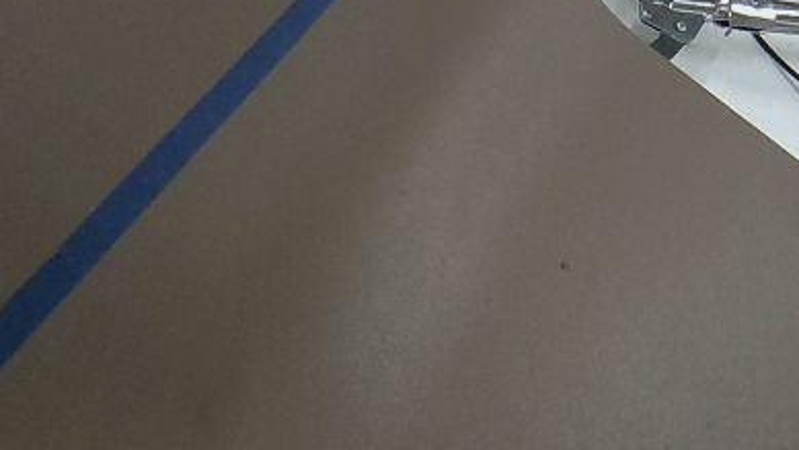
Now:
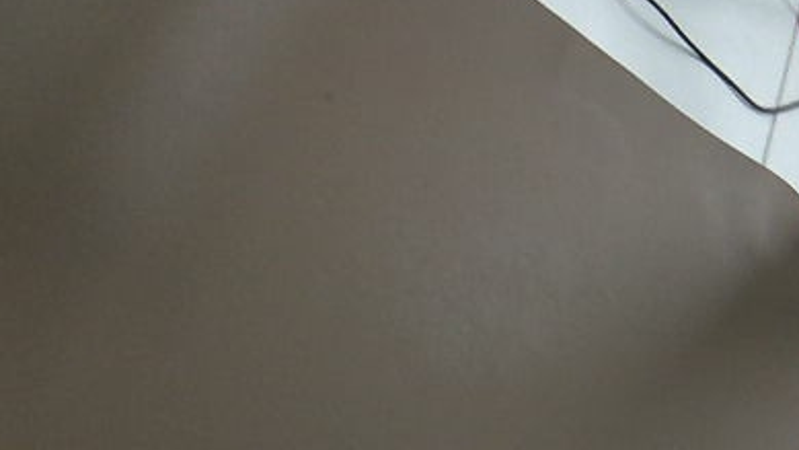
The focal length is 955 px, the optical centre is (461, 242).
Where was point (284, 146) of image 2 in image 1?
[518, 325]
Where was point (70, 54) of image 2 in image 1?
[293, 223]
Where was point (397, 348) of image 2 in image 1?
out of view
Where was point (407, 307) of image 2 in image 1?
out of view
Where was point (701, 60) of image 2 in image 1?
out of view
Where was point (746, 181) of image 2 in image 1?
out of view
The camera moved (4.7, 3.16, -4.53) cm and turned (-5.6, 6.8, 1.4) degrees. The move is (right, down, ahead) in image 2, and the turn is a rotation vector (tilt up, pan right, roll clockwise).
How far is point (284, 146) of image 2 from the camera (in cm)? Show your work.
Same point in image 1: (518, 325)
Lens distortion: small
Without the rotation = (518, 325) rotated by (5.6, -6.8, -1.4) degrees = (405, 231)
Parallax in x = 405 - 284 = 121 px
Pixels from centre = 405 - 461 = -56 px
Depth = (focal length × move right - pixels from centre × move ahead) / parallax = (955 × 4.7 - (-56) × (-4.53)) / 121 = (4488.5 - 253.68) / 121 = 4234.82 / 121 = 35.0 cm
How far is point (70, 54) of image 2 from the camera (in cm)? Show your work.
Same point in image 1: (293, 223)
Lens distortion: small
Without the rotation = (293, 223) rotated by (5.6, -6.8, -1.4) degrees = (170, 133)
Parallax in x = 170 - 70 = 100 px
Pixels from centre = 170 - 461 = -291 px
Depth = (focal length × move right - pixels from centre × move ahead) / parallax = (955 × 4.7 - (-291) × (-4.53)) / 100 = (4488.5 - 1318.23) / 100 = 3170.27 / 100 = 31.7 cm
